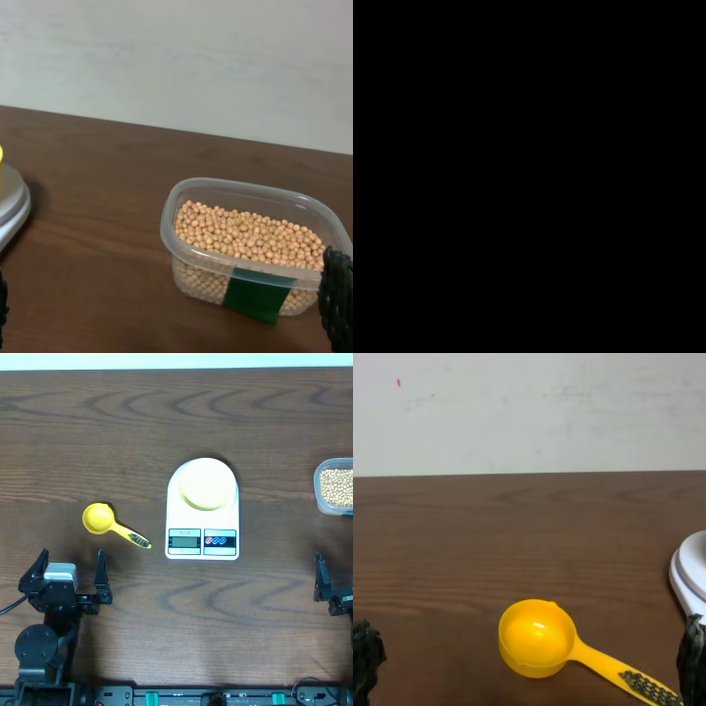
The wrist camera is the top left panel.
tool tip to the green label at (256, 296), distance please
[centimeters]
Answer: Roughly 19.6 centimetres.
